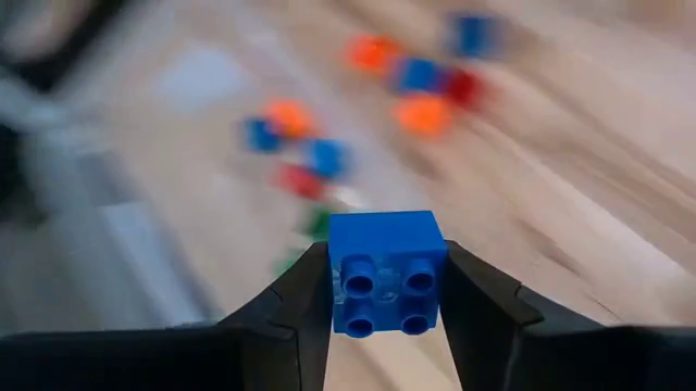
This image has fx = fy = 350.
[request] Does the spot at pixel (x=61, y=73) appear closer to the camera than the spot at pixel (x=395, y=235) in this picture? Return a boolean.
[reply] false
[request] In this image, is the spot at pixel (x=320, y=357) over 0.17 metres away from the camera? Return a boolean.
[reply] false
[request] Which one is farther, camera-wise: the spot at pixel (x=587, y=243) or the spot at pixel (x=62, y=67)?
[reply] the spot at pixel (x=62, y=67)
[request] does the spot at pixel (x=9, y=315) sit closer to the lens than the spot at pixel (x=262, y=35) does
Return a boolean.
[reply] false
